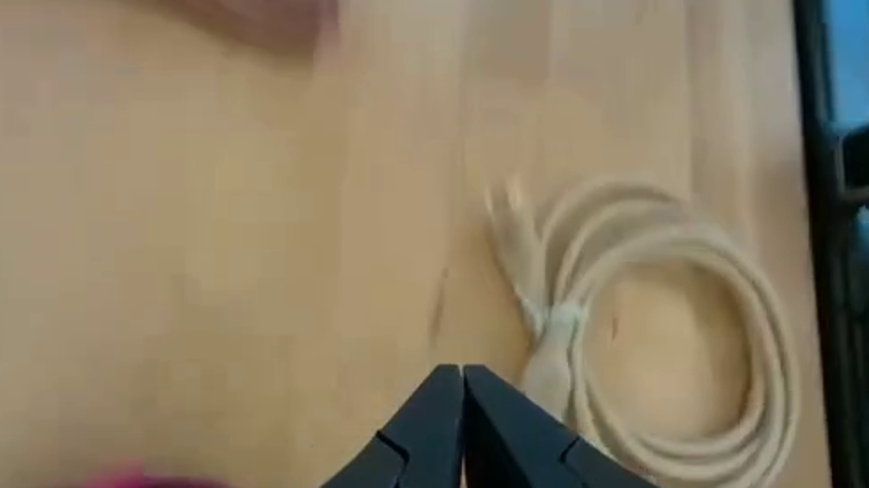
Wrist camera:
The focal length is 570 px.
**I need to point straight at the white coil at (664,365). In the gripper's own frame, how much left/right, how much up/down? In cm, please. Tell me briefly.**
Go 11.6 cm to the right and 7.4 cm down.

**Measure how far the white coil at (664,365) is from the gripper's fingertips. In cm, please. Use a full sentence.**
From the end effector fingertips to the white coil at (664,365) it is 20.6 cm.

